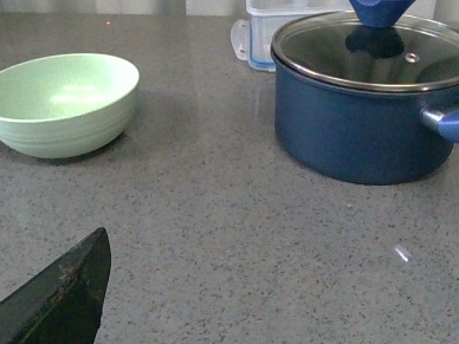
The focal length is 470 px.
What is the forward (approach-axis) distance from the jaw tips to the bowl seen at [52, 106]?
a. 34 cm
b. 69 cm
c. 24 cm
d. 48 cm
a
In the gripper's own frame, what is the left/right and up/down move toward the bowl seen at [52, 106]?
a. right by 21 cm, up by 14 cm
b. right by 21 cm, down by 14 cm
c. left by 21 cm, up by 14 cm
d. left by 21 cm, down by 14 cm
d
